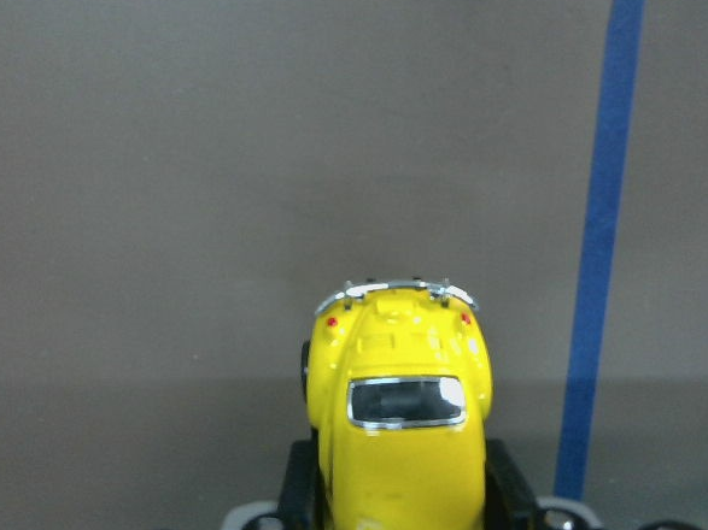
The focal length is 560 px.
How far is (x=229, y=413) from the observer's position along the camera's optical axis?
17.5cm

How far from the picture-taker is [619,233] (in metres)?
0.169

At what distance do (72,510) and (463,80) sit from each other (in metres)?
0.180

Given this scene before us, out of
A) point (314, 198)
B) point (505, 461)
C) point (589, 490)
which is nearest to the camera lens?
point (505, 461)

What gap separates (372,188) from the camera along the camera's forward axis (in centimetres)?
16.3

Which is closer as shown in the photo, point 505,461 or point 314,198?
point 505,461

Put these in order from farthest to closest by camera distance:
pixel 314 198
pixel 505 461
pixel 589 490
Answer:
pixel 589 490
pixel 314 198
pixel 505 461

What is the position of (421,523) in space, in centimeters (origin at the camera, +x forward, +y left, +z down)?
(12.3, -1.5, 5.8)

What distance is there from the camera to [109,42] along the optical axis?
0.500 feet

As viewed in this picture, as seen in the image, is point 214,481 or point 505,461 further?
point 214,481

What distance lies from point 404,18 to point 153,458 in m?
0.153

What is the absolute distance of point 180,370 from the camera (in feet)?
0.563

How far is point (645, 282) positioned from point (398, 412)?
0.324 ft

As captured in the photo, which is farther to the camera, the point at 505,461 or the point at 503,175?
the point at 503,175

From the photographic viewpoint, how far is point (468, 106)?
160mm

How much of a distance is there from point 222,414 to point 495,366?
0.087 metres

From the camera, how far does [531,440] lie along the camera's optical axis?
7.14 inches

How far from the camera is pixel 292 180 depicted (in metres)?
0.162

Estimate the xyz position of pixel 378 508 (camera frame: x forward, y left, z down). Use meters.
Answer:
(0.123, -0.005, 0.054)

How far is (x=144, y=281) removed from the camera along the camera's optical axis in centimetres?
16.6

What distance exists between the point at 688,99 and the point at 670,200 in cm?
3.0

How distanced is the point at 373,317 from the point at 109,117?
9.3 centimetres

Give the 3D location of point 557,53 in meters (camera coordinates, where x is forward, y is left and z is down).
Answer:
(0.158, -0.058, -0.060)
